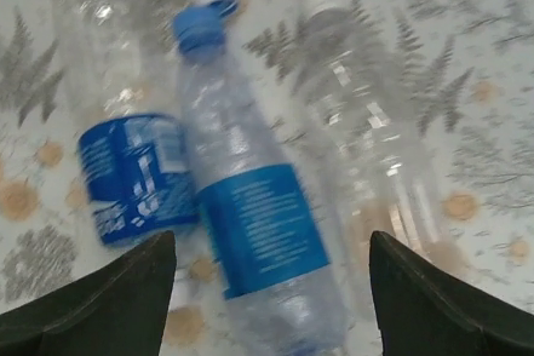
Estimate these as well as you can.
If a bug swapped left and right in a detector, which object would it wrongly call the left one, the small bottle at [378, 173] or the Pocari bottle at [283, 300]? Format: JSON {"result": "the small bottle"}
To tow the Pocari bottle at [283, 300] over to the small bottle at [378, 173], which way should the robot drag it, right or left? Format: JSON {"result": "right"}
